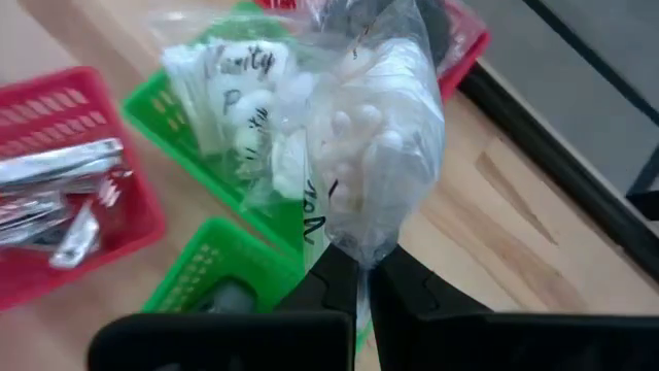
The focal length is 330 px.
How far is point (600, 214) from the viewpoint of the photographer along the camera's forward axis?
30.6 centimetres

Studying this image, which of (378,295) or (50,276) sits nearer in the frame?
(378,295)

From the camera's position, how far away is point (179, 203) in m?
0.244

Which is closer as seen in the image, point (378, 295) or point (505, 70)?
point (378, 295)

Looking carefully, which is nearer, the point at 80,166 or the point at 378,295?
the point at 378,295

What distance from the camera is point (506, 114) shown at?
304 mm

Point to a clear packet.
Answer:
(367, 155)

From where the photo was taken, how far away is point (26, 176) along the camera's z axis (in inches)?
8.55

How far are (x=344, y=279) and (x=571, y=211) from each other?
0.324 m

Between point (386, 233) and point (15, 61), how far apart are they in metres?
0.310

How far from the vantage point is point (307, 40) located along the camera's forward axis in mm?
219

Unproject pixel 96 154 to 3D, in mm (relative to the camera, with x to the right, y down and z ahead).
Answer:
(-164, -24, 232)

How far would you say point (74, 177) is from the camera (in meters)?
0.227

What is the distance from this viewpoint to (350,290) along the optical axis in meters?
0.067

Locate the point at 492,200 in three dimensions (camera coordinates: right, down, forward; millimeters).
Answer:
(144, 11, 295)

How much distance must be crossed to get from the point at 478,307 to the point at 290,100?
0.164 meters

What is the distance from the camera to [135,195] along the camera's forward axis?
233 mm

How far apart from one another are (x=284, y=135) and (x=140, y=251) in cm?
13.6
